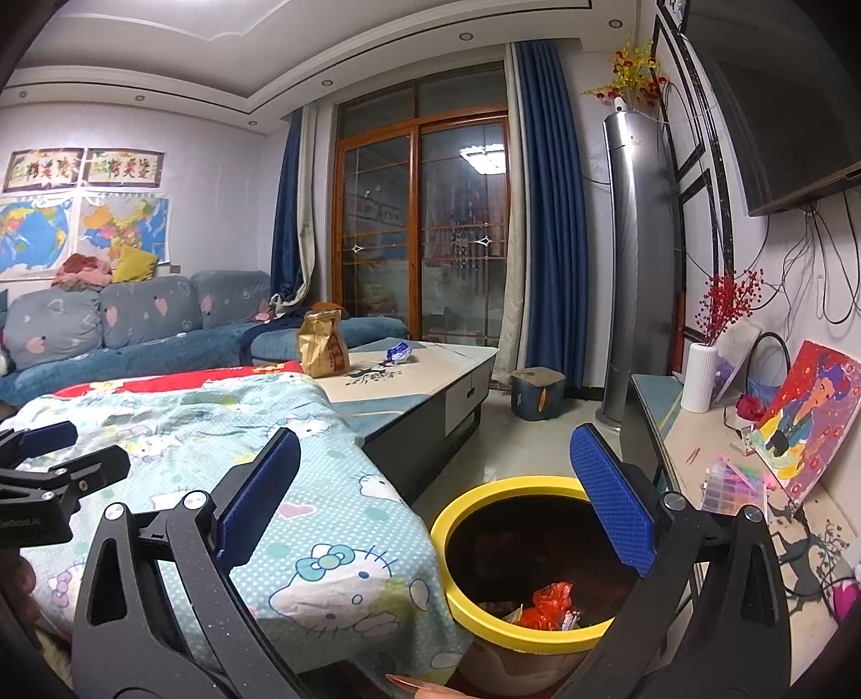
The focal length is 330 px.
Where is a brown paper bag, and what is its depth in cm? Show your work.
Position in the image: (324, 355)
Edge pixels: (297, 348), (343, 339)
Size in pixels = √((343 − 297)² + (348 − 339)²) = 47 px
Real size ≈ 18.0 cm
Depth = focal length × real size / size in pixels = 330 × 18.0 / 47 = 126.4 cm
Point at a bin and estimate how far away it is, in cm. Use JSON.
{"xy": [512, 537], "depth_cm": 39.5}
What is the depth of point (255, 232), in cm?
319.1
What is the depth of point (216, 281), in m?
2.57
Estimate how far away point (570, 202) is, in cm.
178.4
